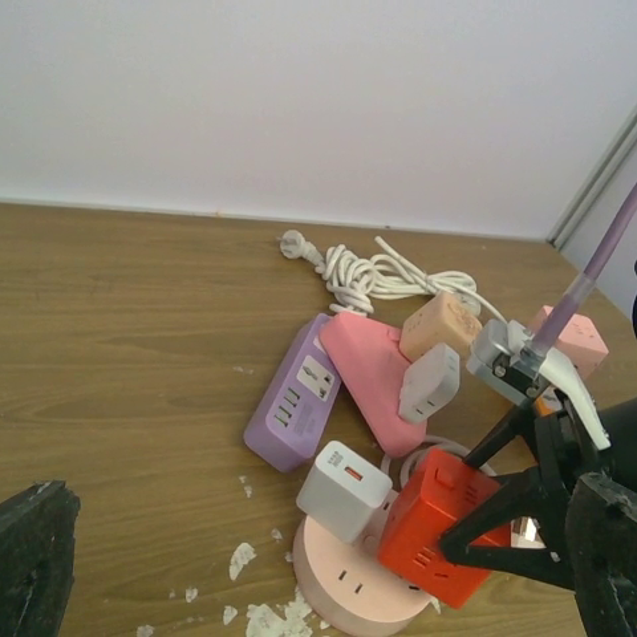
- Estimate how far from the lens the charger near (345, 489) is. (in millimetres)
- 326 mm
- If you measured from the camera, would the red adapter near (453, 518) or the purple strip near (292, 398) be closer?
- the red adapter
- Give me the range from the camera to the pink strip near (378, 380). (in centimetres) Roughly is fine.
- 45 cm
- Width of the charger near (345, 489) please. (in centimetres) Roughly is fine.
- 5 cm
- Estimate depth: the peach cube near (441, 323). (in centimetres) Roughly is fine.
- 46 cm
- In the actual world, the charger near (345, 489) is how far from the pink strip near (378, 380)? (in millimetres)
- 137 mm
